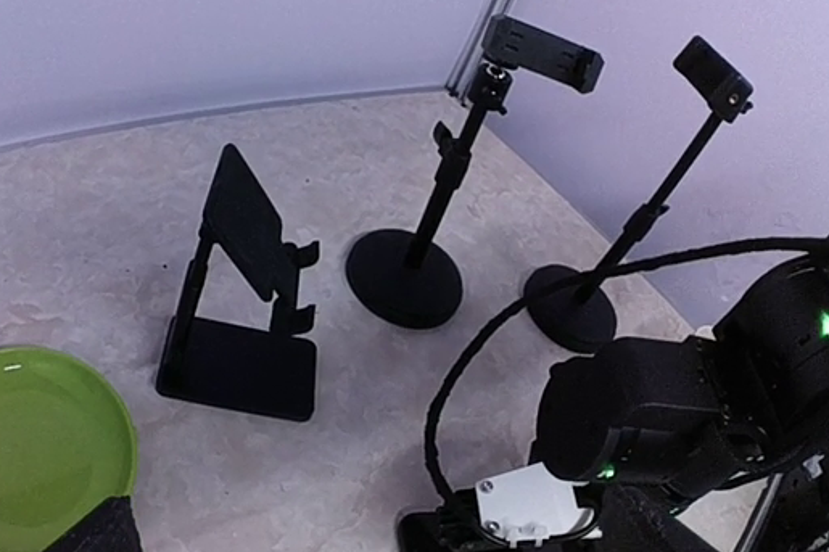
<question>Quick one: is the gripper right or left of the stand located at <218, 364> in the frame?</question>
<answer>right</answer>
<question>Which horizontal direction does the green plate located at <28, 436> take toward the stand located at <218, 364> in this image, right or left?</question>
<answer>right</answer>
